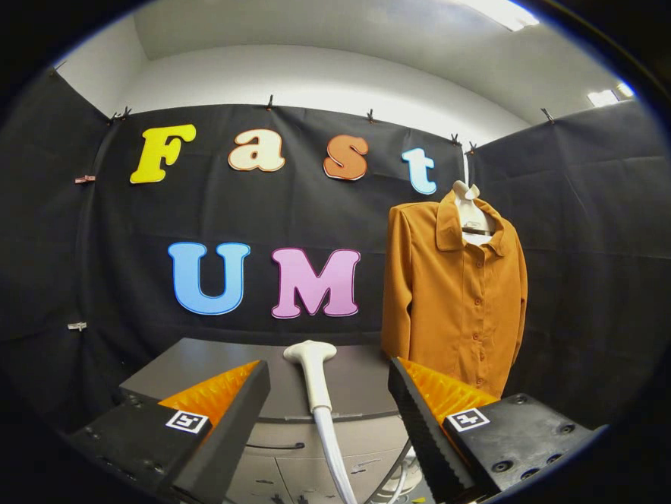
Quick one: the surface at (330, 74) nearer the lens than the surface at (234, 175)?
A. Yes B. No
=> B. No
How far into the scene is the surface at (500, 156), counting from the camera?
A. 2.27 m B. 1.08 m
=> B. 1.08 m
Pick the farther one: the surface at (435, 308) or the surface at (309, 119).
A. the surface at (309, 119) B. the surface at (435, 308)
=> A. the surface at (309, 119)
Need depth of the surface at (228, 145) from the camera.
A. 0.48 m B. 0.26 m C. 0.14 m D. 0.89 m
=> D. 0.89 m
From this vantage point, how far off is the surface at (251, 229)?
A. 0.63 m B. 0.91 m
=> B. 0.91 m
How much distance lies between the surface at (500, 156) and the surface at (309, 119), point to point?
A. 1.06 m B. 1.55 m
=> A. 1.06 m
